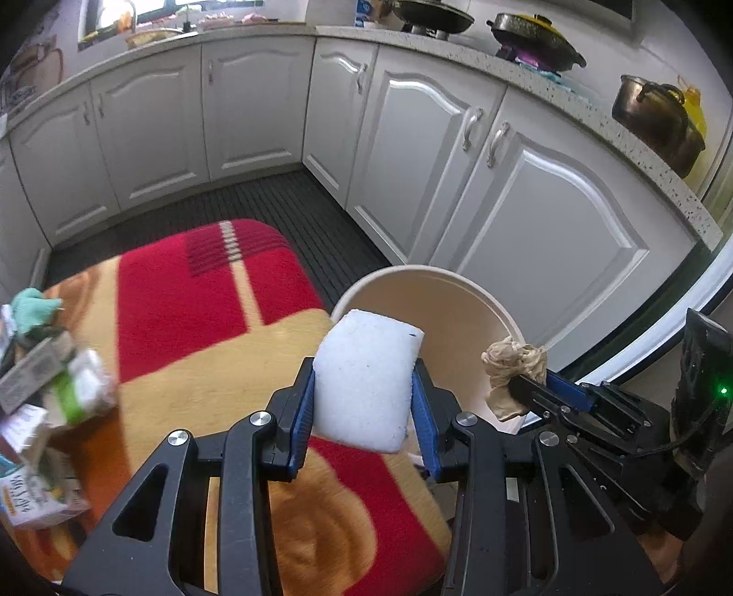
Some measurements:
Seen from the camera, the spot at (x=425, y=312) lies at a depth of 44 cm.
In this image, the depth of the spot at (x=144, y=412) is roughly 15 cm.
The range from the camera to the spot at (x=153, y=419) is 15 cm.
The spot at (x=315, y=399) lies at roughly 11 cm from the camera.
